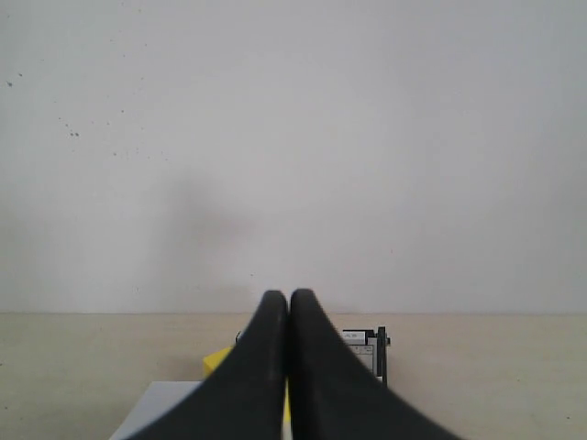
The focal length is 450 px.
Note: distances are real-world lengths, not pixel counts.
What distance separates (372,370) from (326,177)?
0.927 ft

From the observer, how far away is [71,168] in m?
0.76

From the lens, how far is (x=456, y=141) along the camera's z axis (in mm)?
626

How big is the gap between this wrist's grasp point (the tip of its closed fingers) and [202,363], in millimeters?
546

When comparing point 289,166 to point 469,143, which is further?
point 289,166

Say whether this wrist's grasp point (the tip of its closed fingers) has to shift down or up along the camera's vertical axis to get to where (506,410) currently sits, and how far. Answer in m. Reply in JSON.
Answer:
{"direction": "down", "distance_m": 0.189}

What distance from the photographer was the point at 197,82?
684 millimetres

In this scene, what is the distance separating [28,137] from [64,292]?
28.0cm

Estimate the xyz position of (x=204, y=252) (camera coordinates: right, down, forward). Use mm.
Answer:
(-140, 95, 747)

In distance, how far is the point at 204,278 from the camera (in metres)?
0.76

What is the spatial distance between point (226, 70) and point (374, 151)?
0.816ft

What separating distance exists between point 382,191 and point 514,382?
287 millimetres

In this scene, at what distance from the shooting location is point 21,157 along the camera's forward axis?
2.552 feet

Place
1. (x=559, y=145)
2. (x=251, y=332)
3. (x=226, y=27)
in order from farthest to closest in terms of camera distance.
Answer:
(x=226, y=27), (x=559, y=145), (x=251, y=332)

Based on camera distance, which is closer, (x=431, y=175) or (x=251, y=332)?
(x=251, y=332)

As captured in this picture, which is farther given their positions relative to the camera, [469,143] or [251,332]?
[469,143]

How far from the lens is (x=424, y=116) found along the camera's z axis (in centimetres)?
62.7

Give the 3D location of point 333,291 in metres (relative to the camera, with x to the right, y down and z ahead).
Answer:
(0.070, 0.153, 0.714)

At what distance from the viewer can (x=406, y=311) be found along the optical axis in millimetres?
696

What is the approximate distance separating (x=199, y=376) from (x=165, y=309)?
8.83 inches

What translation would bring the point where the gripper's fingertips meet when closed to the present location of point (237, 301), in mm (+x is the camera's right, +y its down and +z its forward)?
(-86, 143, 634)

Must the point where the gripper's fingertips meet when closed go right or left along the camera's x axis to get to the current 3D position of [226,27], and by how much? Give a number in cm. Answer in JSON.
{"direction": "left", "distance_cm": 9.1}

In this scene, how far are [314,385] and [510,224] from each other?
25.11 inches

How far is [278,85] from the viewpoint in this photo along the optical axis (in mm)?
659

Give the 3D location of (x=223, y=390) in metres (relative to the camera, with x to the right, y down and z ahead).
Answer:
(-0.011, 0.031, 0.073)

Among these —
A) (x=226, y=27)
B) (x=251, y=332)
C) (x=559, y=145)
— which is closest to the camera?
(x=251, y=332)

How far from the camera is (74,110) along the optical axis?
2.419 ft
